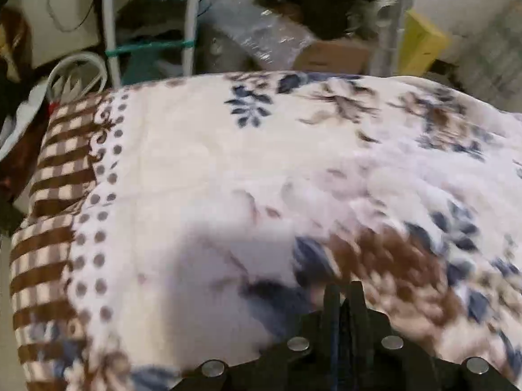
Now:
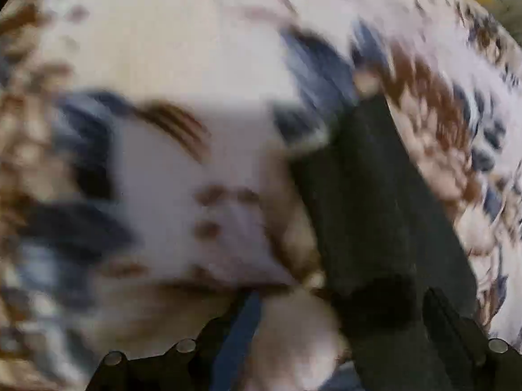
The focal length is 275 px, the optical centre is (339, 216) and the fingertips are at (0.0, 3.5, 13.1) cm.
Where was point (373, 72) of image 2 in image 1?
[320, 282]
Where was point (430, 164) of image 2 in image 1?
[397, 319]
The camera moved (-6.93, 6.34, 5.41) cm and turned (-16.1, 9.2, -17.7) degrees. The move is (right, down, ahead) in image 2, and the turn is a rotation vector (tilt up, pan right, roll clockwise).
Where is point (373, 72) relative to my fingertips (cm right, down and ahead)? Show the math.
Same point in image 1: (320, 282)
Lens distortion: too large to triangulate
Depth ~ 14.0 cm
Right of the camera ~ 1.9 cm
Down from the camera ~ -8.2 cm
From the fingertips = (right, down, depth) - fingertips = (1.9, -8.2, 14.0) - (0.0, 3.5, 13.1) = (1.9, -11.7, 0.9) cm
Between the fingers? no
